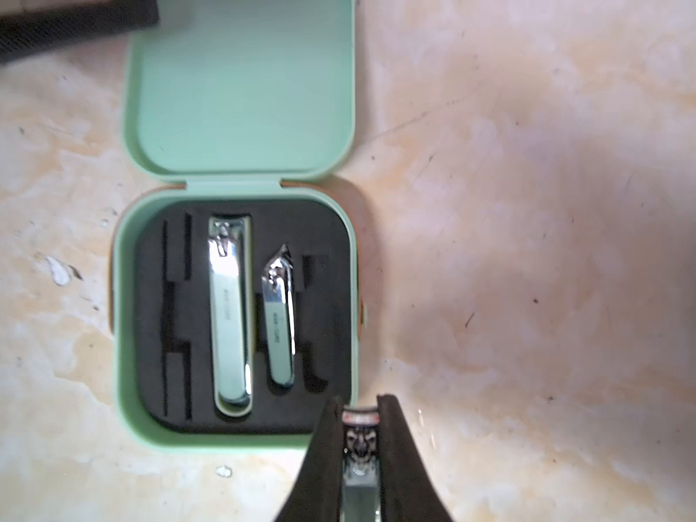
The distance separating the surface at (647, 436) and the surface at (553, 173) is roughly 5.0 inches.
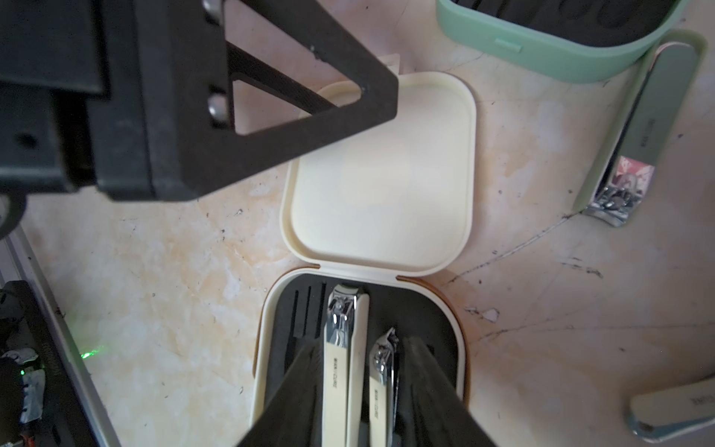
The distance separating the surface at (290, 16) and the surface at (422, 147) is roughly 3.6 inches.
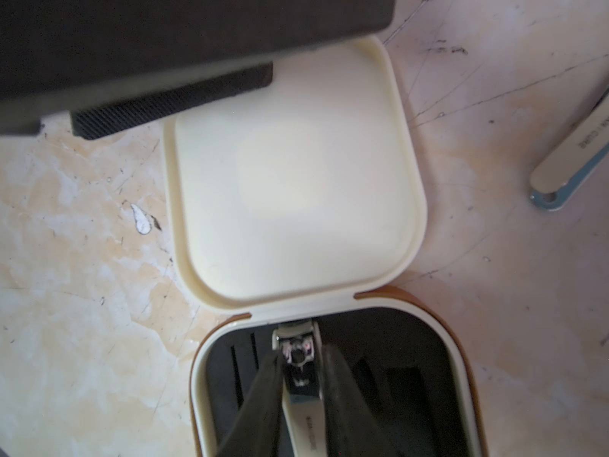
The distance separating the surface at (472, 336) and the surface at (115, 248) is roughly 7.0 inches.
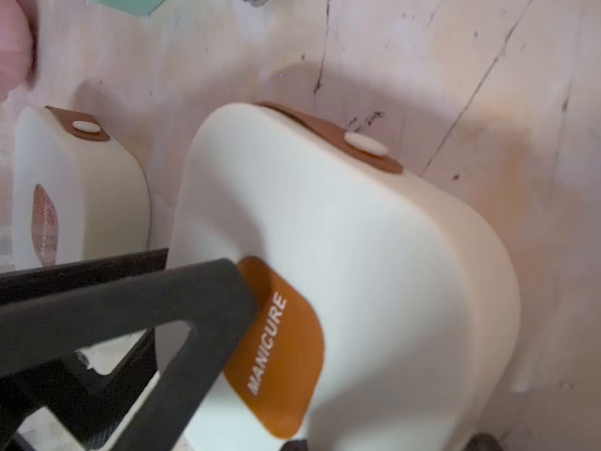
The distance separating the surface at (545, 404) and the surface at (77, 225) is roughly 8.0 inches.
